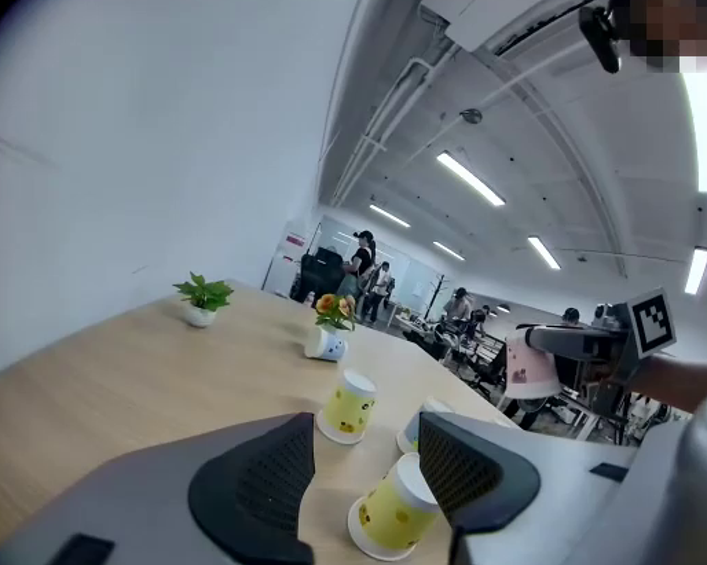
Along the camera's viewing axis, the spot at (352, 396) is 0.23m out.
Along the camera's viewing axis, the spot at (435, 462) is 0.06m out.
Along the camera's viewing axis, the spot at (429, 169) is 3.77m out.
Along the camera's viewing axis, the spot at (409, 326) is 2.10m out.
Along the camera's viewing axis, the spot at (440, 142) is 3.01m out.
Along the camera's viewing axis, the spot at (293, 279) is 2.31m out.
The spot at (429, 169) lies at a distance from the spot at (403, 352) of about 4.12m.
